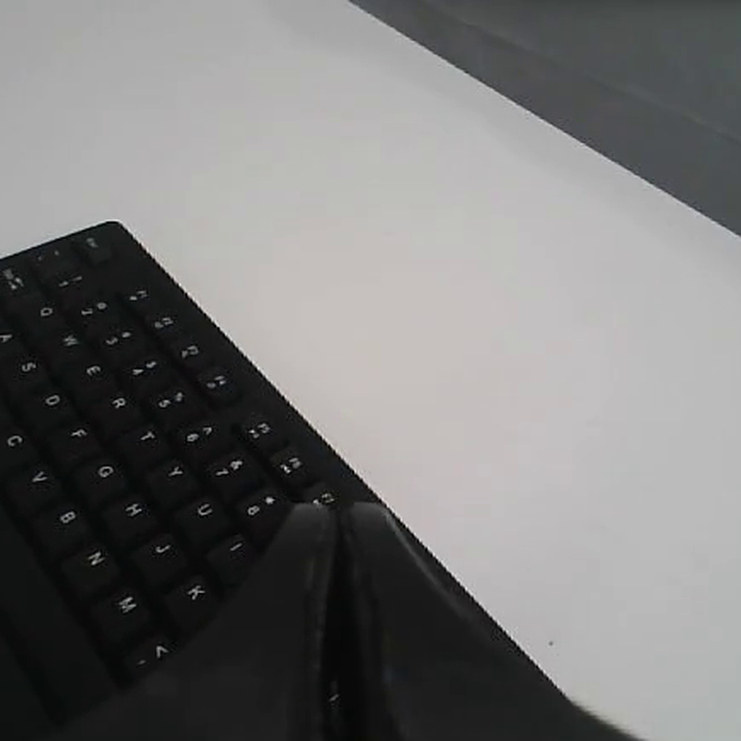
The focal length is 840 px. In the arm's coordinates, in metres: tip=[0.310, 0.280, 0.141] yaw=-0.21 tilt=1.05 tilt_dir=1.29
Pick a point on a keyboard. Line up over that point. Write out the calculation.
Keyboard: pixel (67, 469)
Going straight down, the gripper lands: below the picture
Offset right in the picture ~ -0.070 m
Offset up in the picture ~ 0.110 m
Picture right, in the arm's axes = (cos(yaw), sin(yaw)) = (cos(-0.21), sin(-0.21)) = (0.978, -0.208)
Picture up, in the arm's axes = (-sin(yaw), cos(yaw)) = (0.208, 0.978)
Move = offset right * picture right + offset up * picture up = -0.070 * (0.978, -0.208) + 0.110 * (0.208, 0.978) = (-0.046, 0.122) m
Goal = tip + move = (0.310, 0.280) + (-0.046, 0.122) = (0.264, 0.402) m
Distance to move = sqrt((-0.046)**2 + 0.122**2) = 0.130 m
Already lined up (within 0.02 m)? 0.130 >= 0.02, so no
